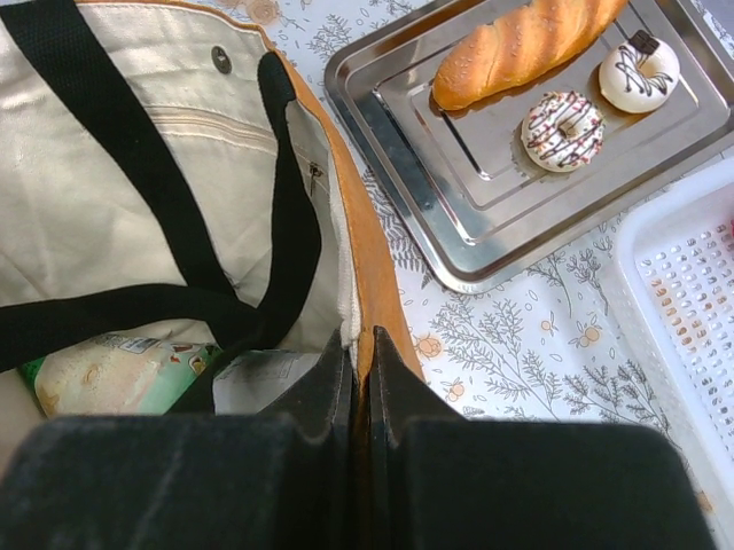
Give the depth of the point at (194, 356) relative to the camera.
=> roughly 309 millimeters
From where this photo was taken, how far away is the point at (396, 103)?
=> roughly 419 millimeters
Measured from the camera, is the point at (229, 226) farther than the point at (630, 205)? Yes or no?
=> no
